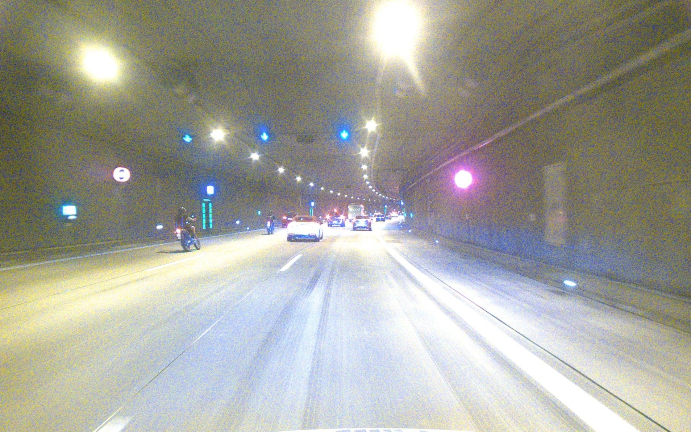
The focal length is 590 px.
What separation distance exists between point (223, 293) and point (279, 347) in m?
4.66

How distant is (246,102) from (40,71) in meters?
7.28

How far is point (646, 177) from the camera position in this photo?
430 inches

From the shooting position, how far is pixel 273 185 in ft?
224

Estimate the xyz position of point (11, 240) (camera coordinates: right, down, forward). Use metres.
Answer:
(-10.41, 0.73, 18.31)

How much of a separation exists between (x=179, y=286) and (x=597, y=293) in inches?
326

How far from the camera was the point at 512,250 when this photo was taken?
65.6 feet

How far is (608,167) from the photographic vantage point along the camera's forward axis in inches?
489

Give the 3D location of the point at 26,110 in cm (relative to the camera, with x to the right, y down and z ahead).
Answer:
(-1051, -332, 1934)

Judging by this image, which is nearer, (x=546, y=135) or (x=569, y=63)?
(x=569, y=63)

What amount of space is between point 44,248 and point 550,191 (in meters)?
16.7

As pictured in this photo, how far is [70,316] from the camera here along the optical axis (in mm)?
8412

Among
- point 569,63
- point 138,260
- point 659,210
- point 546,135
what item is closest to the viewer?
point 659,210

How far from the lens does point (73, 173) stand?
22.5m

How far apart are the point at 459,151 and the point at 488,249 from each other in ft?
23.5

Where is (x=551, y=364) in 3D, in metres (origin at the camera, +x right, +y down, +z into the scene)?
(2.15, 1.48, 6.11)

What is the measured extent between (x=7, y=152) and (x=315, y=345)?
15.5 m

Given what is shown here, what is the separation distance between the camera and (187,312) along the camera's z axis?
29.2ft

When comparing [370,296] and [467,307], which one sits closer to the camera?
[467,307]

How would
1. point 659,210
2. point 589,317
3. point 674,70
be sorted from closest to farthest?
point 589,317 → point 674,70 → point 659,210

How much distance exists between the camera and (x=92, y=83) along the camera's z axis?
63.0ft

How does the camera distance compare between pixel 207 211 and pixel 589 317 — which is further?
pixel 207 211

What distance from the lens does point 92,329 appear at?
7539 mm
